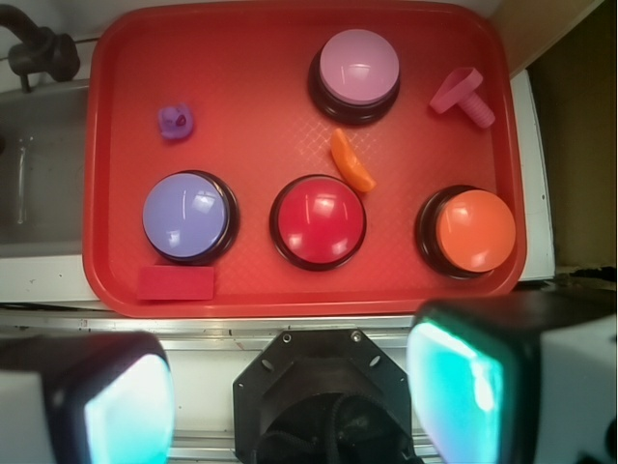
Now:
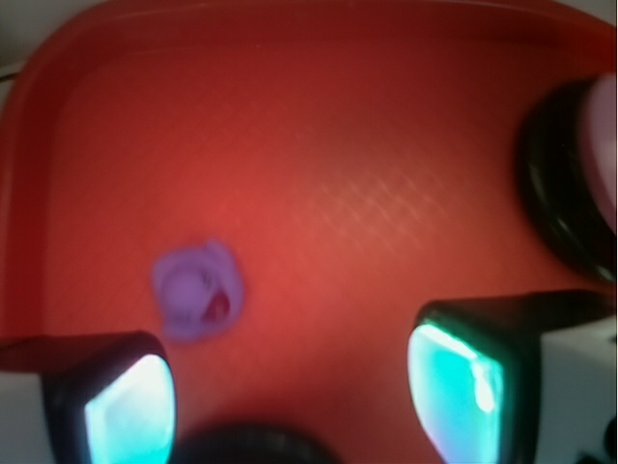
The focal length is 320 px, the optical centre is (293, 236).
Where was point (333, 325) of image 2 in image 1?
[229, 137]
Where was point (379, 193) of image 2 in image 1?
[250, 88]
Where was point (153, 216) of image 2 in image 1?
[158, 97]
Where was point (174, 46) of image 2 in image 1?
[168, 28]
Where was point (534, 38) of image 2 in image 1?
[326, 21]
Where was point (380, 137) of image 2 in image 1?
[252, 66]
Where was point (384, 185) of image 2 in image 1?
[252, 84]
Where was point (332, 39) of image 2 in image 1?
[235, 25]
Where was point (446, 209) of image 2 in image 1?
[277, 94]
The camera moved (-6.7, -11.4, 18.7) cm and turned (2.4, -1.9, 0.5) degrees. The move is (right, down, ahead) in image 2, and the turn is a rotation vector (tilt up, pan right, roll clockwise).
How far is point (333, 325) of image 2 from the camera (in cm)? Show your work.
Match in image 1: (229, 137)
Lens distortion: small
Corrected for the turn = (229, 137) rotated by (-2.4, 1.9, -0.5) degrees = (240, 153)
Parallax in y = 153 - 325 = -172 px
Pixels from centre = 153 - 236 = -83 px
Depth = (focal length * move down - pixels from centre * move ahead) / parallax = (320 * (-11.4) - (-83) * 18.7) / (-172) = (-3648 - (-1552.1)) / (-172) = -2095.9 / (-172) = 12.2 cm
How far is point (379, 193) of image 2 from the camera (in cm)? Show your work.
Match in image 1: (250, 88)
Lens distortion: small
Corrected for the turn = (250, 88) rotated by (-2.4, 1.9, -0.5) degrees = (260, 105)
Parallax in x = 260 - 379 = -119 px
Pixels from centre = 260 - 293 = -33 px
Depth = (focal length * move right - pixels from centre * move ahead) / parallax = (320 * (-6.7) - (-33) * 18.7) / (-119) = (-2144 - (-617.1)) / (-119) = -1526.9 / (-119) = 12.8 cm
